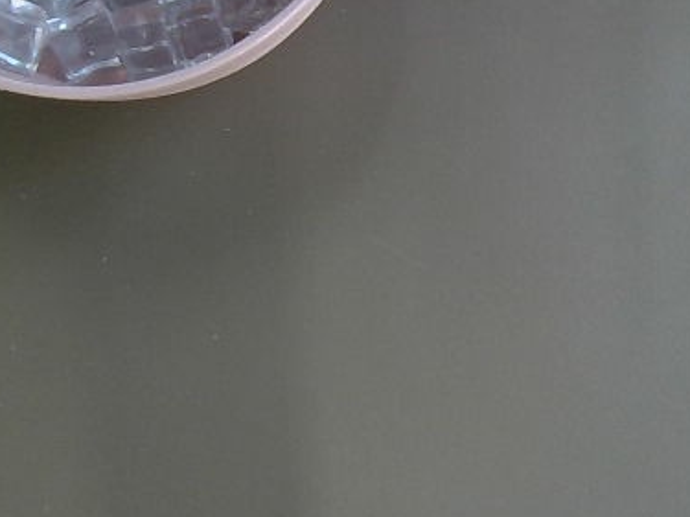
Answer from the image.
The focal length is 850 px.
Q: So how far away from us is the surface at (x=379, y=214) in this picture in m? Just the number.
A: 0.361
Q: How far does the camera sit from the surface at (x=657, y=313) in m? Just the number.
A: 0.350
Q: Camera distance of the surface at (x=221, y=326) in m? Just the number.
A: 0.364
